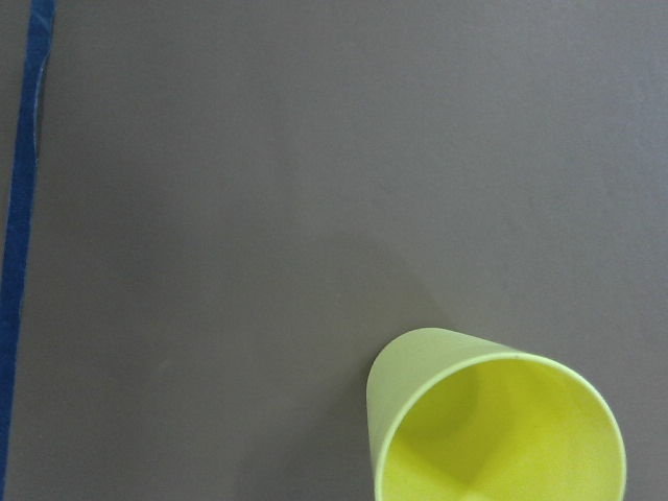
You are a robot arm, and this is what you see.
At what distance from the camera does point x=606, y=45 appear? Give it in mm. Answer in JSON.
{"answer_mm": 238}
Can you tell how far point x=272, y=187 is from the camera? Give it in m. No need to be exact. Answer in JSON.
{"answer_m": 0.22}
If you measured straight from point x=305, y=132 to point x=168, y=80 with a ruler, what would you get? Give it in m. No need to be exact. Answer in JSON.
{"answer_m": 0.07}
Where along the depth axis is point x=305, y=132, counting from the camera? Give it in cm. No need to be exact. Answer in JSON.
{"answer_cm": 22}
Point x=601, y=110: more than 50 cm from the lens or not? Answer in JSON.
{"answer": false}
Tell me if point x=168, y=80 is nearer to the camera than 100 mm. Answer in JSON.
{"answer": false}
